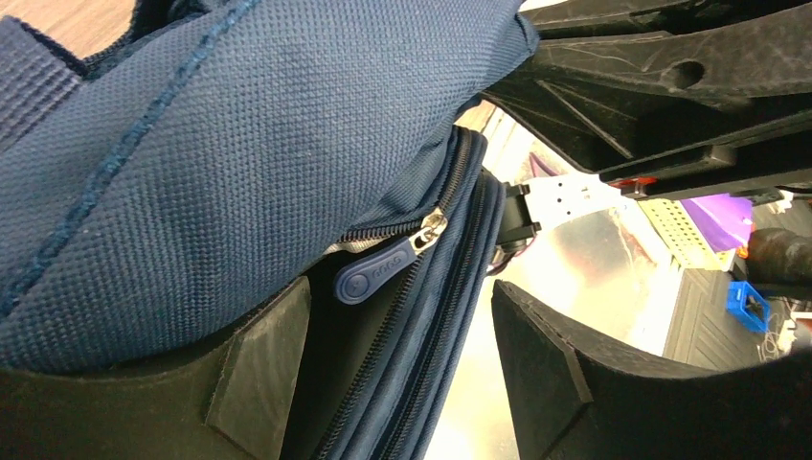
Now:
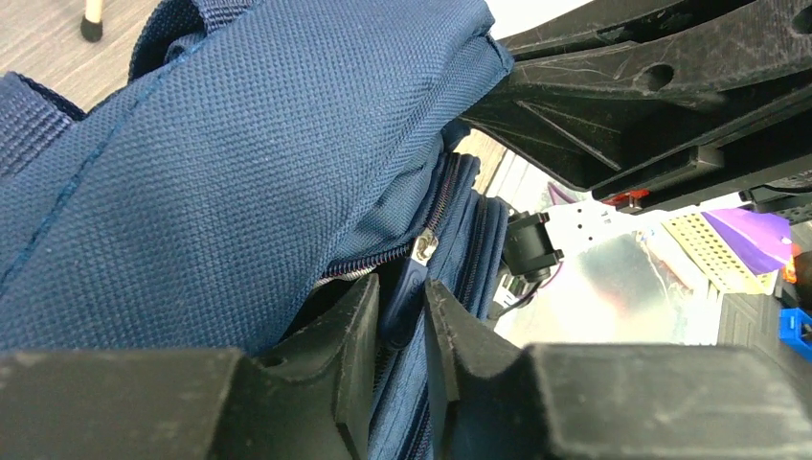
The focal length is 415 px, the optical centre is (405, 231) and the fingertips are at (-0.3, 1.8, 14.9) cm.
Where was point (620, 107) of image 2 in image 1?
[642, 97]
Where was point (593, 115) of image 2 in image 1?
[612, 101]
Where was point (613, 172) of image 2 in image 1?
[624, 159]
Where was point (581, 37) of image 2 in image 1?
[613, 19]
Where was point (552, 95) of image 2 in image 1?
[574, 79]
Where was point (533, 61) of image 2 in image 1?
[560, 41]
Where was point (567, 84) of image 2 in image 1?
[592, 71]
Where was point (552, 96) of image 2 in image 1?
[574, 80]
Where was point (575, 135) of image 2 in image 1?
[591, 119]
